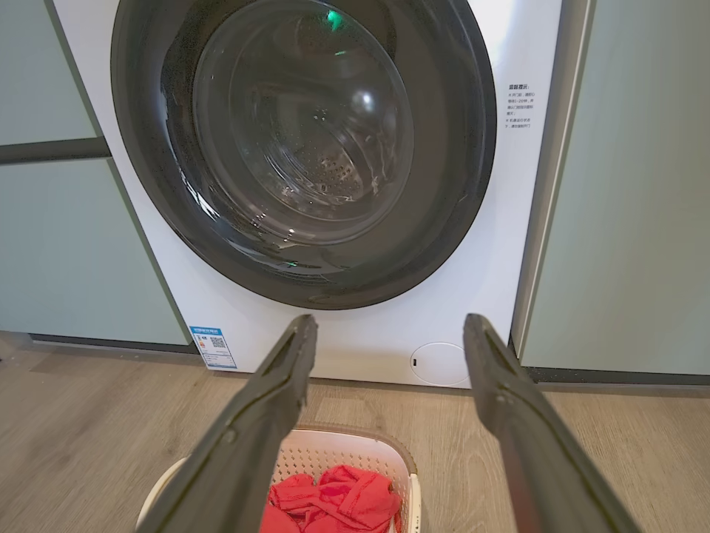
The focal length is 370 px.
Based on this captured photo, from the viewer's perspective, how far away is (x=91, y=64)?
0.491m

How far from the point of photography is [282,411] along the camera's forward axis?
8.4 cm

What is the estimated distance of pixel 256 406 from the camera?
0.262ft

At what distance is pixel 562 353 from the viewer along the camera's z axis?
0.604 m

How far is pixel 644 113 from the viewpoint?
0.403 m

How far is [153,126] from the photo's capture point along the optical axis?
49.4cm

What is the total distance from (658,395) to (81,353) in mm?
1290

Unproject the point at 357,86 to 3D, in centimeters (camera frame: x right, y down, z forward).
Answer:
(0.3, -22.2, 44.9)

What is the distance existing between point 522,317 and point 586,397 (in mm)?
248

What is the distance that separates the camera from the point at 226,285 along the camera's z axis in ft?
2.140

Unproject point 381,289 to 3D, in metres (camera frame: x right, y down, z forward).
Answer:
(0.039, 0.033, 0.539)

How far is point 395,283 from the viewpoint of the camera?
527mm

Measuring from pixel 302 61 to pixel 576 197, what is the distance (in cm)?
39.6

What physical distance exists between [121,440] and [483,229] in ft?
2.453

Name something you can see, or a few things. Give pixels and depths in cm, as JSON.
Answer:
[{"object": "basket", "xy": [359, 451], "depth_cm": 49.5}]

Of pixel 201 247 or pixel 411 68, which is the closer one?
pixel 411 68

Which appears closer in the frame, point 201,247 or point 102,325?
point 201,247

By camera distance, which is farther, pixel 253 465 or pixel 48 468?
pixel 48 468
